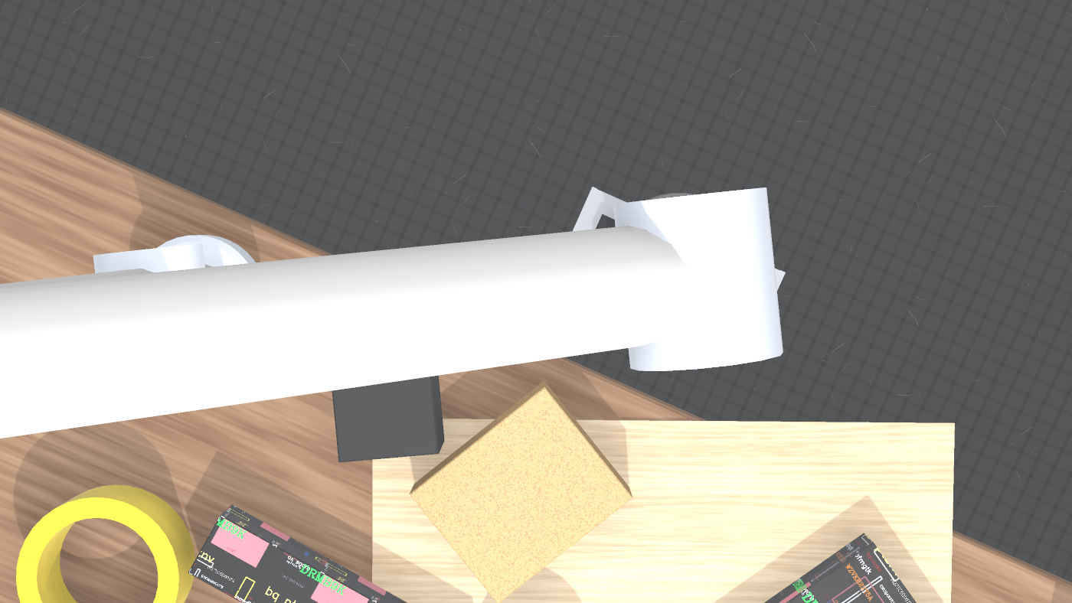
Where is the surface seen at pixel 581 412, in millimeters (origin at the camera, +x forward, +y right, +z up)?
(1044, 30, -73)

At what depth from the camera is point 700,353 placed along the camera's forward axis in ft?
2.007

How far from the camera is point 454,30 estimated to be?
1886 millimetres

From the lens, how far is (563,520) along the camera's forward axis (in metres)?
1.002

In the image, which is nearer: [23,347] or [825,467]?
[23,347]

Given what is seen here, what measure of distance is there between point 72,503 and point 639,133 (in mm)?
1035

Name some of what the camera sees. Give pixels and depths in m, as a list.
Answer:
- box (521, 492): 1.002 m

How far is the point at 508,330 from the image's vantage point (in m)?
0.573

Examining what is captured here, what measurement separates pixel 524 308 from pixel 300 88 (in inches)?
53.84

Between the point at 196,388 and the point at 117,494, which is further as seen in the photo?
the point at 117,494

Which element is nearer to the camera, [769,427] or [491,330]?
[491,330]

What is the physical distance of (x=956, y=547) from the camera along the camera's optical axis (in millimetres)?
1048

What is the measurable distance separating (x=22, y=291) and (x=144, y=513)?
20.58 inches

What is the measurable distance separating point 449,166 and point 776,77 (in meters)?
0.399

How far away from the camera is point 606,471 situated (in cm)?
100.1

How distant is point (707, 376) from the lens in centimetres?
190.5

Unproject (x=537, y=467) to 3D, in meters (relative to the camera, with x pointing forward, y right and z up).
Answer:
(1.001, 0.001, -0.104)

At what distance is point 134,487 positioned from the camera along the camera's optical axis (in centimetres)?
104.7
